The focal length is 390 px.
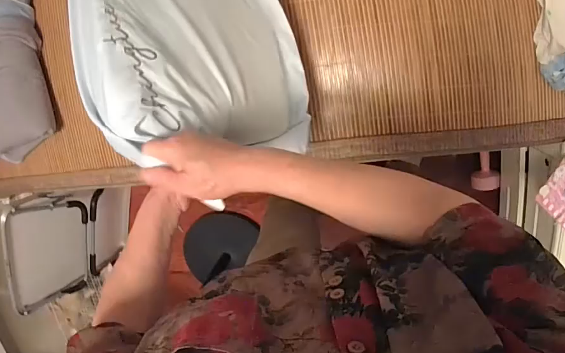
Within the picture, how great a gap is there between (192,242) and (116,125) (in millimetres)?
1003

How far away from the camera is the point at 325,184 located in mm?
365

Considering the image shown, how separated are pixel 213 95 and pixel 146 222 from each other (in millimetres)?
187

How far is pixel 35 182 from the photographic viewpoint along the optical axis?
37.33 inches

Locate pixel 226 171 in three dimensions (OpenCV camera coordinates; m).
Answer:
(-0.052, -0.005, 0.365)

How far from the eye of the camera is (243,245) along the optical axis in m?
1.355

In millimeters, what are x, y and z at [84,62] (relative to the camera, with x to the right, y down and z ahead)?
(-251, -143, 437)

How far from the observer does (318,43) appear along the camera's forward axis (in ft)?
2.463

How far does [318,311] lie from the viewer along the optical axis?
0.300 m

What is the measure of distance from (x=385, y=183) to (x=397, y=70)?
451 millimetres

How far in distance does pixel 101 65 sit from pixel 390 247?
37.3cm

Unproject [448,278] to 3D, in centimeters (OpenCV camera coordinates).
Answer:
(12.7, 7.9, 27.4)

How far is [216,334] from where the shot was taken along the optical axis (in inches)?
10.19

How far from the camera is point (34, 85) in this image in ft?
2.531

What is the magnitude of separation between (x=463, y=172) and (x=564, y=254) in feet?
1.605

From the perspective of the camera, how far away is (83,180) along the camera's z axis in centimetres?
92.8

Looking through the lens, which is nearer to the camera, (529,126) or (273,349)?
(273,349)

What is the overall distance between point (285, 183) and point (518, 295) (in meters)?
0.226

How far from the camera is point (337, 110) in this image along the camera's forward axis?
2.537 feet
